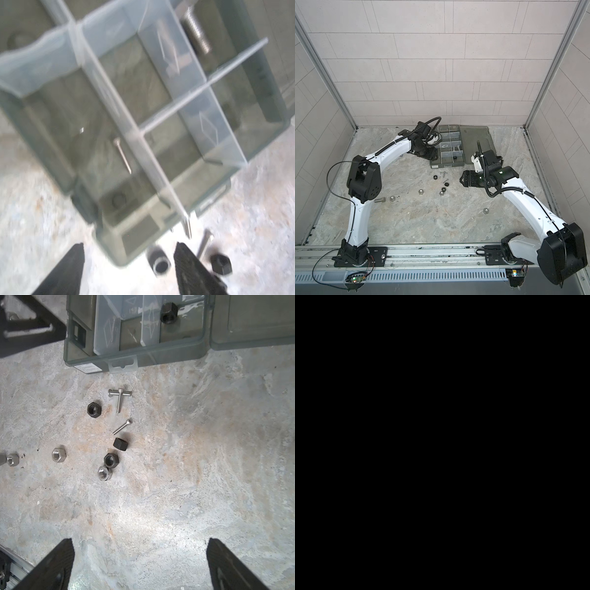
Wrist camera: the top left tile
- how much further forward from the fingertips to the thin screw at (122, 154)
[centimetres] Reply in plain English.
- Moving straight along its axis, the tool tip reaches the level of the thin screw at (122, 154) after 8.3 centimetres.
